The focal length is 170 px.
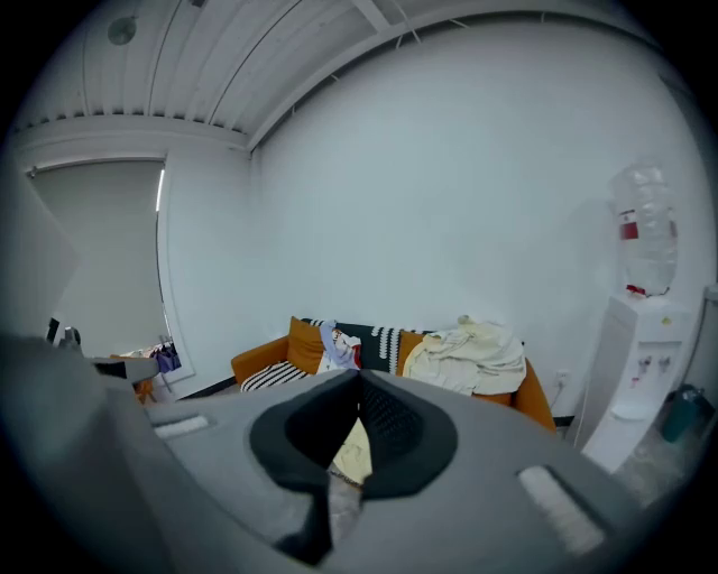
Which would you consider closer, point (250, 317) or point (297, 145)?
point (297, 145)

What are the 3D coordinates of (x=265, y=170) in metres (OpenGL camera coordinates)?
(-1.095, 1.331, -1.567)

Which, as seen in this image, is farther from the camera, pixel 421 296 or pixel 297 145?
pixel 297 145

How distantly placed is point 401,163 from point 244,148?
2.055 meters

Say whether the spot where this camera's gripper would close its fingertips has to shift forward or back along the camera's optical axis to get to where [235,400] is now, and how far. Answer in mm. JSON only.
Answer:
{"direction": "back", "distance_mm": 49}

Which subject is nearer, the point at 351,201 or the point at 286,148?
the point at 351,201

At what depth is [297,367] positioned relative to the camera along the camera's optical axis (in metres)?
1.115

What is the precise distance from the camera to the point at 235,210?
1.548 metres

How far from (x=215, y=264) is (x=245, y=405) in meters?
1.978

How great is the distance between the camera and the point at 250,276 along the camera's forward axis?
170.4cm

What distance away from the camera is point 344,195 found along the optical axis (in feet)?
3.429

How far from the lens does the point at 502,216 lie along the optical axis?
604 mm

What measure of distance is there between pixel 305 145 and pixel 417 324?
167.3cm

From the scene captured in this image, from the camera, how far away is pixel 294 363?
1150 mm

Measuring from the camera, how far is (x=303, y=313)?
57.25 inches

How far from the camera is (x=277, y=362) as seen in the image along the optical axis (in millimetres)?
1208

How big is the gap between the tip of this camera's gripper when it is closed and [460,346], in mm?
693

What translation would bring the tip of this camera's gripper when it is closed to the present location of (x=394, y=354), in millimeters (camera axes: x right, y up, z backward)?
(195, -331, -807)

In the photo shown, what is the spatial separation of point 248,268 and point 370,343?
158.1 cm

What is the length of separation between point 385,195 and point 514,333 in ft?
3.257

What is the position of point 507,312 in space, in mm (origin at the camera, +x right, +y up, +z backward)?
(689, -119, -649)

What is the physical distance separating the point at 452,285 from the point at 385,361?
0.565 m

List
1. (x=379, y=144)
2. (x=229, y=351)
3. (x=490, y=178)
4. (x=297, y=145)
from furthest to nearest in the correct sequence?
(x=229, y=351), (x=297, y=145), (x=379, y=144), (x=490, y=178)

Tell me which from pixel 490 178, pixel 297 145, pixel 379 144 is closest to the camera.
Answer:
pixel 490 178

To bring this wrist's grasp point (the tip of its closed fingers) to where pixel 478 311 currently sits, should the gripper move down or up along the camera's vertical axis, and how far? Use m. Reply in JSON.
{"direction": "down", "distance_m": 0.064}

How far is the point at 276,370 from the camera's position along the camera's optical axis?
3.586 ft

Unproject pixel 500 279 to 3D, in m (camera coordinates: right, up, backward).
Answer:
(0.644, 0.034, -0.652)
